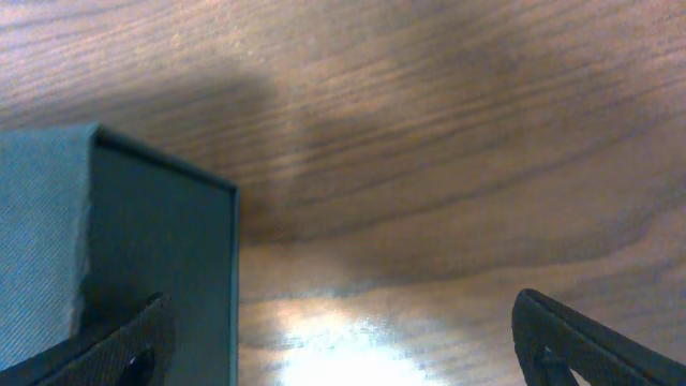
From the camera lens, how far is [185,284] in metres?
0.120

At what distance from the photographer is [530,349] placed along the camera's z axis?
8.4cm

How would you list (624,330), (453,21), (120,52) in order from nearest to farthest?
(624,330), (453,21), (120,52)

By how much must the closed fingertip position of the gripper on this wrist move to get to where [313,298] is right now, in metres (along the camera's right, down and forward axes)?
(-0.011, 0.011, 0.055)

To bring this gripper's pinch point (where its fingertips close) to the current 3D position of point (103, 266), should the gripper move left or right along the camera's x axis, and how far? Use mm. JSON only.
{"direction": "left", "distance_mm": 59}

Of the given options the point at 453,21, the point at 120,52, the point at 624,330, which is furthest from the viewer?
the point at 120,52

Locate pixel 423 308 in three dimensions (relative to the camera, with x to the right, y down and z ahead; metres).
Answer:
(0.034, 0.048, 0.141)

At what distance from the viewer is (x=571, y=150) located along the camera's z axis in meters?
0.141

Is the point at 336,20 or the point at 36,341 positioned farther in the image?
the point at 336,20

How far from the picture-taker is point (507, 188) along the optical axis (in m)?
0.143

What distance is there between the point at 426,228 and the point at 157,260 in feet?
0.331

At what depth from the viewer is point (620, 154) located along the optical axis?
0.453ft

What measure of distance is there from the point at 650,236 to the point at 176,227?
17.5cm

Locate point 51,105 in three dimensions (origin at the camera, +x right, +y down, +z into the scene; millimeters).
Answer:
(-159, -47, 190)

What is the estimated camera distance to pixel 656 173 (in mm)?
135

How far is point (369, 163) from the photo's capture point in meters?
0.155

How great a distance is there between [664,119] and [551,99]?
42 mm

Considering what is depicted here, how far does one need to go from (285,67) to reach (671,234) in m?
0.175

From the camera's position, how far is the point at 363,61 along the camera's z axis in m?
0.163

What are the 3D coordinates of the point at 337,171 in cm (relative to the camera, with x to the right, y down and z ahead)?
(-0.1, -0.9, 15.7)

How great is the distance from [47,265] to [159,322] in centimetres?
2.8

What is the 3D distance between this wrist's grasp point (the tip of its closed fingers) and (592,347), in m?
0.057

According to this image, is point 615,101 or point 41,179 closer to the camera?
point 41,179

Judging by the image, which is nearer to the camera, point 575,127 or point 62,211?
point 62,211

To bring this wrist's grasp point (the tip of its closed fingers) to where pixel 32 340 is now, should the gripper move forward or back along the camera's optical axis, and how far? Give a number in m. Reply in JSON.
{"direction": "back", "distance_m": 0.017}

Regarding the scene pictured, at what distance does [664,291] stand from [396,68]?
5.39 inches

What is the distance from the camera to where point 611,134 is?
0.140 m
